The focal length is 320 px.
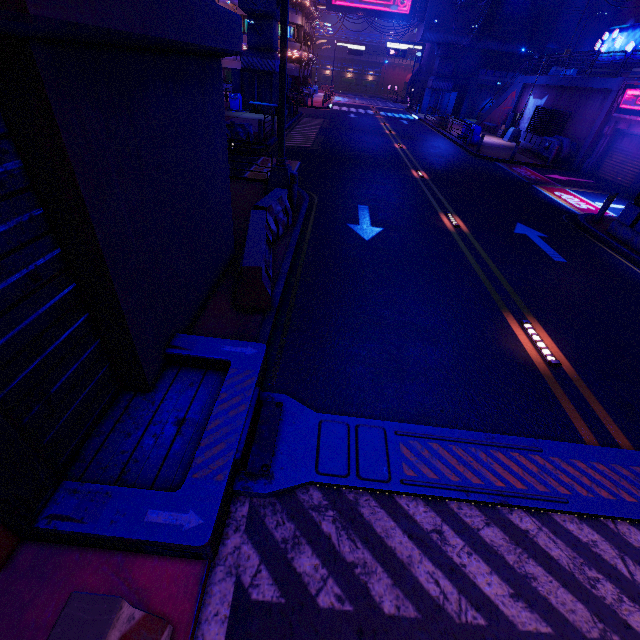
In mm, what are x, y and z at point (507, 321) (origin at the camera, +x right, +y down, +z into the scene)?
(3786, 30, 6461)

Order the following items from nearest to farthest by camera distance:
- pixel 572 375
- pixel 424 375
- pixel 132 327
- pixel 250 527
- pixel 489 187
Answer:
pixel 250 527 < pixel 132 327 < pixel 424 375 < pixel 572 375 < pixel 489 187

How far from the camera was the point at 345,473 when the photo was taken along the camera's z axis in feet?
11.9

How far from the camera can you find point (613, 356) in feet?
19.4

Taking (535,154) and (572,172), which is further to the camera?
(535,154)

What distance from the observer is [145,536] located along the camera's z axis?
8.73 feet

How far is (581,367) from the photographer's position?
5.57 meters

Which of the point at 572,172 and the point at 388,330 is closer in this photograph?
the point at 388,330

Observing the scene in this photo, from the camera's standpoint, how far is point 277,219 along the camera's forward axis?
25.6 feet

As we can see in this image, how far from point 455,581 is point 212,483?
8.07ft

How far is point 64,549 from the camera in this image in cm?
278

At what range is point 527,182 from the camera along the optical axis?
55.0 feet

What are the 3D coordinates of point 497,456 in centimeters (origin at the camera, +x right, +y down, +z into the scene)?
(220, 170, 397)

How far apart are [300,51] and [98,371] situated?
46155 mm

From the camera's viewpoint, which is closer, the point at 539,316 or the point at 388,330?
the point at 388,330

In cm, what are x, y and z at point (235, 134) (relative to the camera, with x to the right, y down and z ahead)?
(-417, -914, 1577)

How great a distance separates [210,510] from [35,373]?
6.29ft

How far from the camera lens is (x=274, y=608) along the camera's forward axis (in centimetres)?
272

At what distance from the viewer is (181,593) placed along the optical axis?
263 cm

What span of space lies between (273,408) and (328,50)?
302 ft

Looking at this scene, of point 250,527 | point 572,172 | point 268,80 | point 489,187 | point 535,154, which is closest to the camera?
point 250,527

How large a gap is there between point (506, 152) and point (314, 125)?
14.4 m

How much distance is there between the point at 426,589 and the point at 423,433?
5.26 feet
